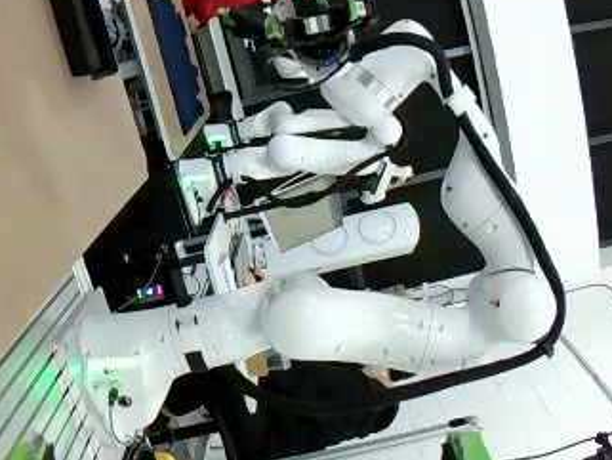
### Distance of the surface at x=527, y=436 relative to the surface at x=591, y=205?
(A) 3.97 m (B) 2.06 m
B

### Tell me by how much the surface at x=386, y=233 is farther from the camera than the surface at x=347, y=321.
(A) 0.74 m (B) 4.29 m (C) 2.39 m (D) 1.33 m
A

### i need the depth for the surface at x=591, y=205
(A) 2.93 m (B) 1.73 m (C) 4.96 m
C

